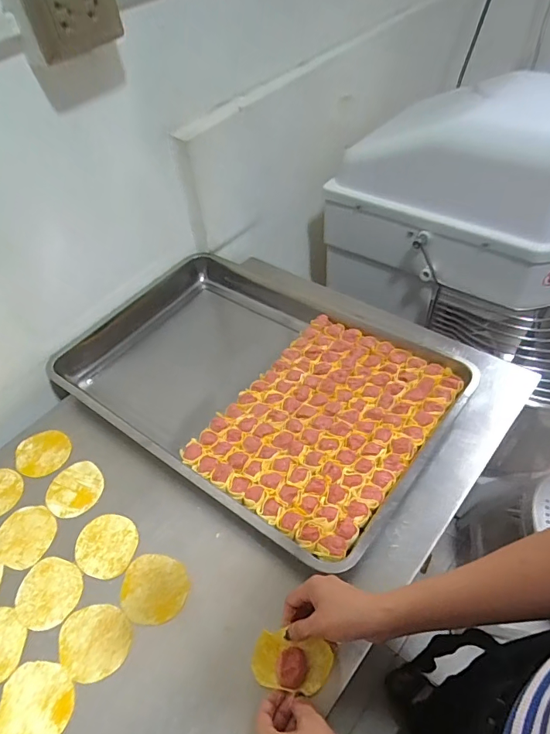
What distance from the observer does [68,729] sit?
15.55 inches

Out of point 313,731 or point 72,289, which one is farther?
point 72,289

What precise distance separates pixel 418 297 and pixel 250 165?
17.09 inches

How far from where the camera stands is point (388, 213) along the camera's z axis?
92.4cm

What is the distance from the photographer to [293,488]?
537mm

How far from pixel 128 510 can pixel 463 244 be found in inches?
29.03

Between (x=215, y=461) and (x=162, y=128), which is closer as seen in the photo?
(x=215, y=461)

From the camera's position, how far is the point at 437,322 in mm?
970

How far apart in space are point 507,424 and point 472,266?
1.128ft

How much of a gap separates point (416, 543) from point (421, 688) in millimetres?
736

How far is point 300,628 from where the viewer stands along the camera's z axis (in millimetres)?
404

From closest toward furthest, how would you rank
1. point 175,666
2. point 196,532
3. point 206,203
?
point 175,666, point 196,532, point 206,203

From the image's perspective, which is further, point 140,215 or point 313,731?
point 140,215

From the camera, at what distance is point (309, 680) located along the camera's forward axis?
406mm

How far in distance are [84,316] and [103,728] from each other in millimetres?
613

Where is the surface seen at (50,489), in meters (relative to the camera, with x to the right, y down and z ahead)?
(-0.327, 0.183, 0.604)

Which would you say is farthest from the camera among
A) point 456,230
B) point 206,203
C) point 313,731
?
point 206,203

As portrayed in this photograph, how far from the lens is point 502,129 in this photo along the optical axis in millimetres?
805

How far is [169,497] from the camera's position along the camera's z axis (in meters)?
0.586

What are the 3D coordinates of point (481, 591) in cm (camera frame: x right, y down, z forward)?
(17.7, 19.4, 34.5)

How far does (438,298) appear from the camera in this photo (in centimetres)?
94.0

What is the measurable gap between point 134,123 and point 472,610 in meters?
0.801

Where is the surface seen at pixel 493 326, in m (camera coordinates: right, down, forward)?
(0.425, -0.067, 0.876)
